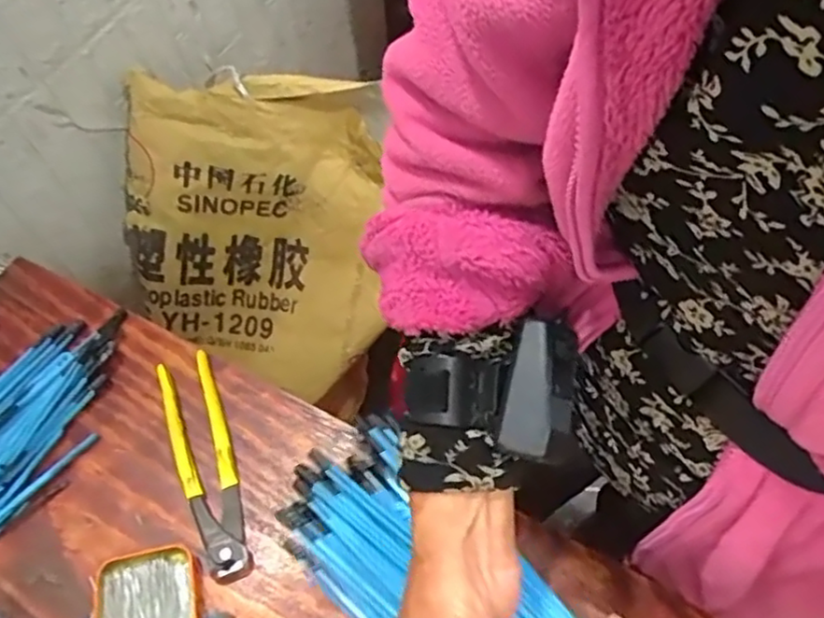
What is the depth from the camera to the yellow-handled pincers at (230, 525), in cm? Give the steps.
Opposite edges: (197, 351), (246, 574)
Real size across the view ≈ 19.8 cm
Size in the image = √((246 - 197)² + (574 - 351)²) = 228 px
Focal length ≈ 660 px
Distance = focal length · real size / size in the image = 660 · 19.8 / 228 = 57.3 cm
